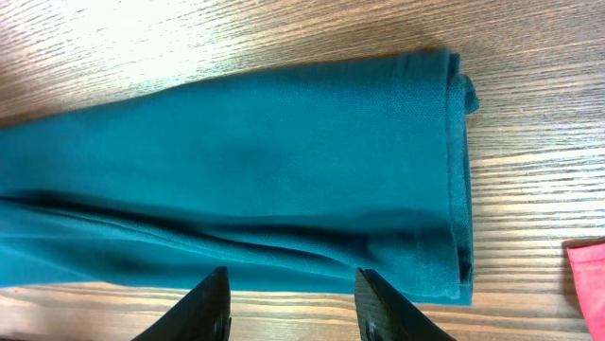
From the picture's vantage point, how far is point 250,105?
0.188 metres

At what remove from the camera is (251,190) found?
216 mm

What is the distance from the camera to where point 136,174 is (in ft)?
0.790

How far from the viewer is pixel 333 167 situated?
18.9cm

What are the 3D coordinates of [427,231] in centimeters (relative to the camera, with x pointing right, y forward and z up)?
(8.0, 19.0, -3.8)

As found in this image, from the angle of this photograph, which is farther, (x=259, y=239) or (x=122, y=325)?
(x=122, y=325)

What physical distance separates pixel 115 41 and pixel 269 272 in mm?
201

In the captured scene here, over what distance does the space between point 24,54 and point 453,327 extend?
38.8 cm

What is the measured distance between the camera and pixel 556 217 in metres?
0.180

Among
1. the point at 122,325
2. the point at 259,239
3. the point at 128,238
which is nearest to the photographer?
the point at 259,239

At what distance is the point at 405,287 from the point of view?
0.670 feet

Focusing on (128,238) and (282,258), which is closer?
(282,258)

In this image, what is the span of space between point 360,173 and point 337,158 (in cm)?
1.6

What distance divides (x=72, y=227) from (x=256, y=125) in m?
0.224

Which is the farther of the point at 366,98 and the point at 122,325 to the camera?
the point at 122,325

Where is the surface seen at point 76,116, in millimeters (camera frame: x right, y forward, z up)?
(-175, 238, 41)

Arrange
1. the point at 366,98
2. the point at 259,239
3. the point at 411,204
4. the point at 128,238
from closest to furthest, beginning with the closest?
1. the point at 366,98
2. the point at 411,204
3. the point at 259,239
4. the point at 128,238

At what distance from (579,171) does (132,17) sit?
276 mm

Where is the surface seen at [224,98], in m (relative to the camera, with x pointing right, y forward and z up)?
(-0.047, 0.191, 0.044)

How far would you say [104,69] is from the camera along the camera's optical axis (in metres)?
0.214

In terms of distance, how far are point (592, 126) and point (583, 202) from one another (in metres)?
0.046

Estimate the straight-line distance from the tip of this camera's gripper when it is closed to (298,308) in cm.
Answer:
20.3

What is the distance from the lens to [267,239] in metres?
0.225

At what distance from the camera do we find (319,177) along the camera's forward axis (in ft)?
0.641

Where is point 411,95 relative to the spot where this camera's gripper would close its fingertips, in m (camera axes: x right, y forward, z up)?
(0.057, 0.061, 0.073)

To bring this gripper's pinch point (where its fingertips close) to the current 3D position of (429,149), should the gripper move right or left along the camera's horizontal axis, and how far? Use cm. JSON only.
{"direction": "right", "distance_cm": 7.1}

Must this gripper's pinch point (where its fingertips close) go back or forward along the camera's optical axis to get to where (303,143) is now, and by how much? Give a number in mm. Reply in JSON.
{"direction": "forward", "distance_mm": 94}
